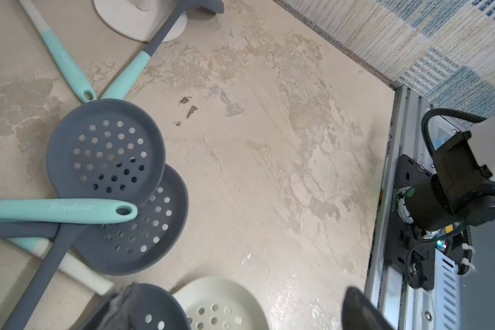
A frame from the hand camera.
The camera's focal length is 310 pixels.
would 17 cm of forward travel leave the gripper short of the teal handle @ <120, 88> yes
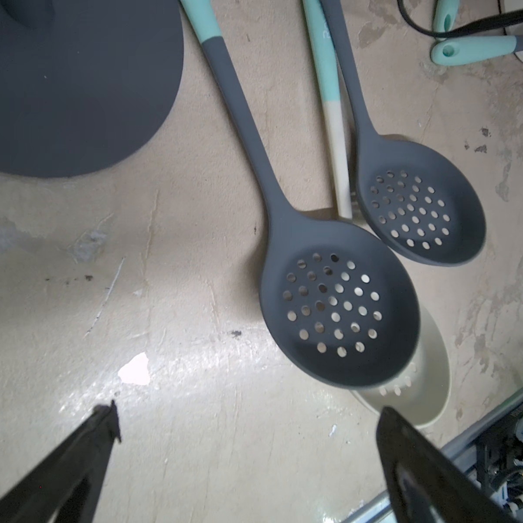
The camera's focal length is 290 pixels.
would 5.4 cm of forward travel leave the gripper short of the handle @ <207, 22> yes
